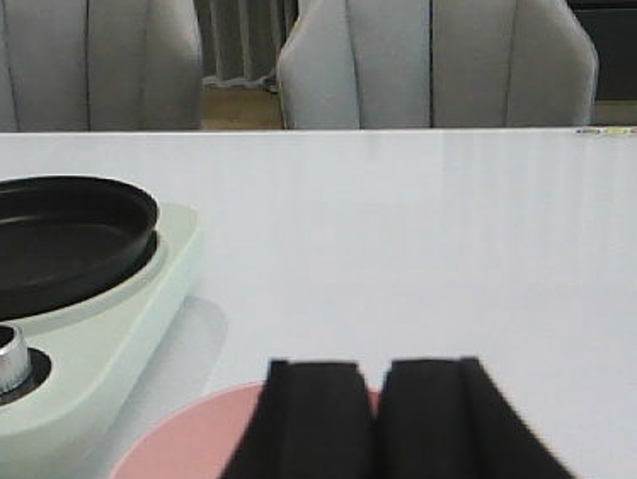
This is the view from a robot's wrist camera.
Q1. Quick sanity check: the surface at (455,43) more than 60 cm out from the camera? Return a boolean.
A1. True

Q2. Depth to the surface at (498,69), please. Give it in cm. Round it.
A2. The surface at (498,69) sits about 129 cm away.

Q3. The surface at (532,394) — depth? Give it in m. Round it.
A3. Around 0.46 m.

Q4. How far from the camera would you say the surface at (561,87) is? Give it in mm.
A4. The depth is 1203 mm.

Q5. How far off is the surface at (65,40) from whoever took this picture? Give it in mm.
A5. 1474 mm.

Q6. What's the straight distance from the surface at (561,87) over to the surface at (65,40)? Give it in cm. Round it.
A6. I get 85 cm.

